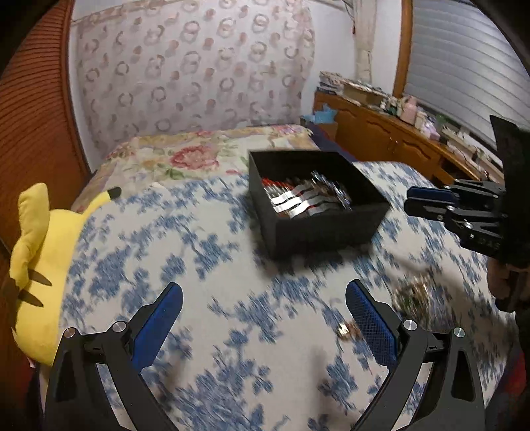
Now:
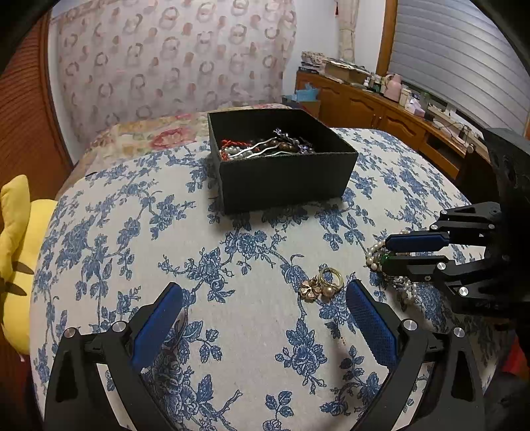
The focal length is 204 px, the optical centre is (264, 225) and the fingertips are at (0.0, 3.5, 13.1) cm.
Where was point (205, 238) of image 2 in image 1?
[253, 282]
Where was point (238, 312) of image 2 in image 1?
[286, 351]
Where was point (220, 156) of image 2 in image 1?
[272, 207]
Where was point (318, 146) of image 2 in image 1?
[351, 190]
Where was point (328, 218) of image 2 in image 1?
[360, 263]
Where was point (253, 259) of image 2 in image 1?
[299, 303]
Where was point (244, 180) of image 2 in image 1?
[295, 232]
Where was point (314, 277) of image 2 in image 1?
[350, 320]
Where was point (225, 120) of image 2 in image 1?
[266, 159]
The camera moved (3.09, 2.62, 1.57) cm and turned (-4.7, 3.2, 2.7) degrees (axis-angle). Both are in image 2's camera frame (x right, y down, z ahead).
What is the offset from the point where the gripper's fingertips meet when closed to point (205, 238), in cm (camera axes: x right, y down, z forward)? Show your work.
Same point in image 1: (253, 282)
Lens distortion: small
With the camera's turn undone = (253, 282) rotated by (4.7, -3.2, -2.7) degrees = (244, 265)
Parallax in x = 244 - 205 = 39 px
Pixels from centre = 244 - 264 = -20 px
Depth = (focal length * move right - pixels from centre * move ahead) / parallax = (204 * 3.09 - (-20) * 1.57) / 39 = (630.36 - (-31.4)) / 39 = 661.76 / 39 = 17.0 cm
Right of the camera: about -5.1 cm
Down from the camera: about 1.1 cm
Offset = (right, down, depth) - fingertips = (-5.1, 1.1, 17.0) - (0.0, 3.5, 13.1) = (-5.1, -2.4, 3.9) cm
Between the fingers? no
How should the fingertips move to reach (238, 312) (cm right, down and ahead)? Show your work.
Same point in image 1: (286, 351)
Lens distortion: too large to triangulate
Depth by eye: about 12.7 cm
Right of the camera: about -1.8 cm
Down from the camera: about 5.8 cm
Offset = (right, down, depth) - fingertips = (-1.8, 5.8, 12.7) - (0.0, 3.5, 13.1) = (-1.8, 2.3, -0.4) cm
Between the fingers? no
